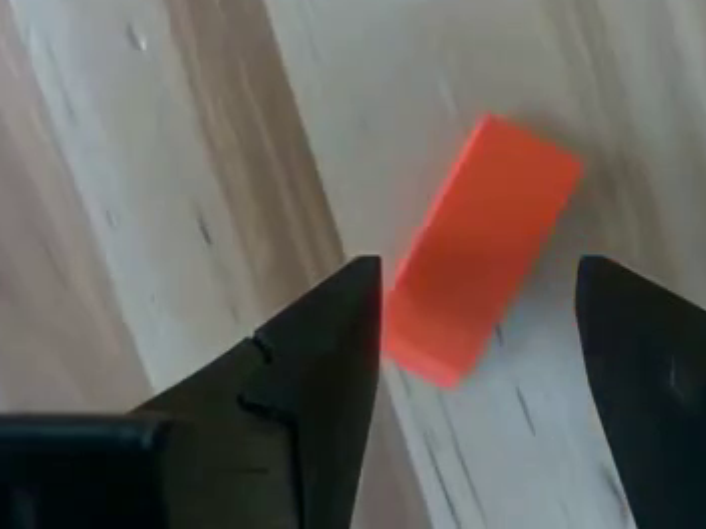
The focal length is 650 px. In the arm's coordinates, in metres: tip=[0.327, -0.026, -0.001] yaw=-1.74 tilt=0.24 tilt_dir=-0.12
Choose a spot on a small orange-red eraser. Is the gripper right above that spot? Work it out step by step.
Small orange-red eraser: pixel (476, 271)
Spot straight below the gripper: (488, 275)
Offset right in the picture ≈ -0.002 m
Offset up in the picture ≈ 0.001 m
Picture right, in the arm's axes = (cos(yaw), sin(yaw)) = (cos(-1.74), sin(-1.74)) = (-0.168, -0.986)
Picture up, in the arm's axes = (-sin(yaw), cos(yaw)) = (0.986, -0.168)
Move = offset right · picture right + offset up · picture up = -0.002 · (-0.168, -0.986) + 0.001 · (0.986, -0.168) = (0.001, 0.002) m
Goal = tip + move = (0.327, -0.026) + (0.001, 0.002) = (0.328, -0.024) m
Length of the move = √(0.001² + 0.002²) = 0.002 m
Lined up (within 0.02 m)? 0.002 < 0.02, so yes
